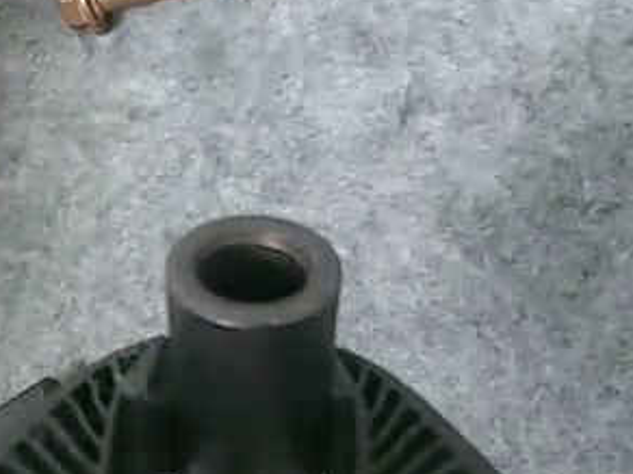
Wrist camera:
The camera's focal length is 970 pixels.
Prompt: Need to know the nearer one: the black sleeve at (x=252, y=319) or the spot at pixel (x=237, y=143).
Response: The black sleeve at (x=252, y=319)

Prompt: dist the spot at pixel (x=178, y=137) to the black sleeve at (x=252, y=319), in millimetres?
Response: 166 millimetres

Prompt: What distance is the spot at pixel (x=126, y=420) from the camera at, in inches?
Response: 4.5 inches

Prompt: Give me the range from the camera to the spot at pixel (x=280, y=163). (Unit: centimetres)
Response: 25.4 centimetres

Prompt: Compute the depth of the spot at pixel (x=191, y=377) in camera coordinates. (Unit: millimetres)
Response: 113 millimetres

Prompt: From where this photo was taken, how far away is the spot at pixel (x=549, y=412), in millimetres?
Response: 217 millimetres

